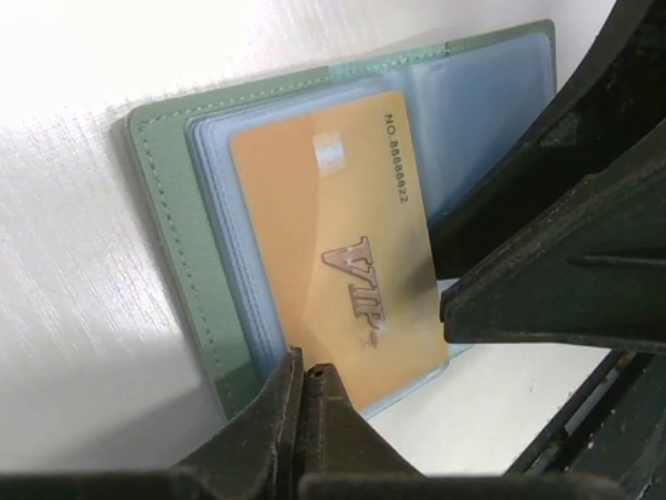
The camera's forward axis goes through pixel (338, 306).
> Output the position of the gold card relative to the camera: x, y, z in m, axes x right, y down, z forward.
(-0.002, -0.035, 0.149)
